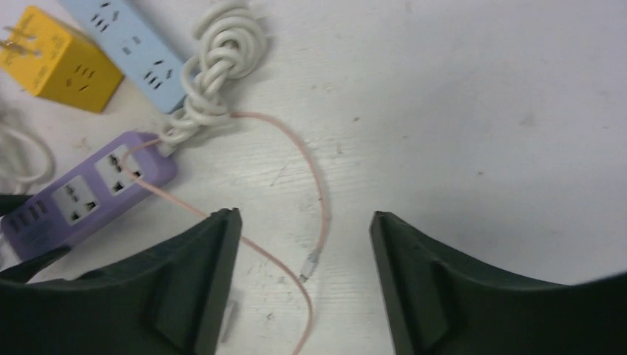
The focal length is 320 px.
<question>How far sideways must you move the gripper to be aligned with the yellow cube plug (millimeters)?</question>
<answer>204 mm left.</answer>
<question>Distance of the purple power strip from the gripper fingertips (millimeters)?</question>
<answer>227 mm.</answer>
<question>What is the depth gap between the gripper fingertips and the yellow cube plug, along the approach direction only (millimeters)?</question>
<answer>154 mm.</answer>
